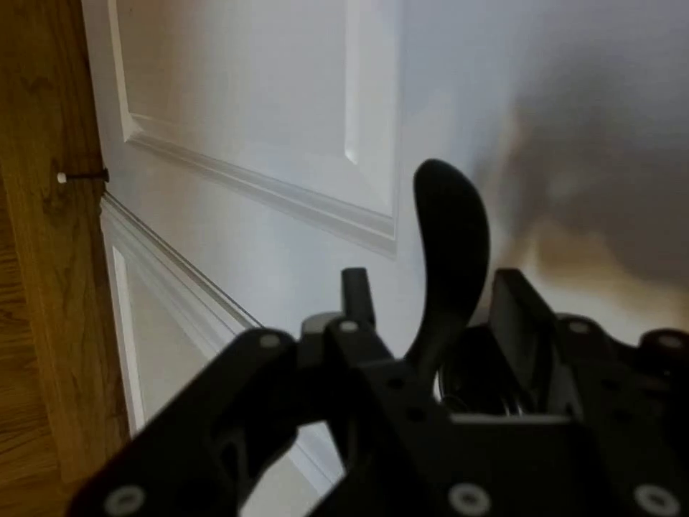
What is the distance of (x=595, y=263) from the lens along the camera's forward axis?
180 millimetres

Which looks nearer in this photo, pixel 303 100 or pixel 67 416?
pixel 303 100

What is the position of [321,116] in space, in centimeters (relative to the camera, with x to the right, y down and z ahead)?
(-1.4, -8.5, 31.6)

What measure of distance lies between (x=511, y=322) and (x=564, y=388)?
0.046 m

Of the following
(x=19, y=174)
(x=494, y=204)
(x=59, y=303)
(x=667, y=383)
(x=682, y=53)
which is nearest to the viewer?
(x=667, y=383)

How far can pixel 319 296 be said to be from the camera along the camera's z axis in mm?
350

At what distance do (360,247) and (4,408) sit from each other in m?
1.098

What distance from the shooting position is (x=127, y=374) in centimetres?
113.3

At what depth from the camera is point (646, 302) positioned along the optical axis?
167 mm

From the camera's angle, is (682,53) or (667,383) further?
(682,53)

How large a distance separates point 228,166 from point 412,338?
0.877ft

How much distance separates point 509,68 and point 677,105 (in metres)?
0.063

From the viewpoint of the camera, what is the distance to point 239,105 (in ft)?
1.392

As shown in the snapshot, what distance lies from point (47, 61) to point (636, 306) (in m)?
1.079

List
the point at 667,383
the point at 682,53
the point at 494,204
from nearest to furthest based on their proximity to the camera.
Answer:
1. the point at 667,383
2. the point at 682,53
3. the point at 494,204

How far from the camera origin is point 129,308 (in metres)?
1.026

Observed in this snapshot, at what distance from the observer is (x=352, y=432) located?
109 mm

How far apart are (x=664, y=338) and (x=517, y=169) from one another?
0.096m

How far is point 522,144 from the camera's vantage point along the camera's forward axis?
0.197 meters

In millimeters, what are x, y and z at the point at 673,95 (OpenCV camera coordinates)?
(94, -46, 151)

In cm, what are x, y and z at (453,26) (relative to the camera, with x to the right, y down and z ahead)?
(4.5, -9.5, 21.8)

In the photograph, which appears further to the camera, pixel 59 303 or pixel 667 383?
pixel 59 303

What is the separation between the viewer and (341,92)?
0.965 ft
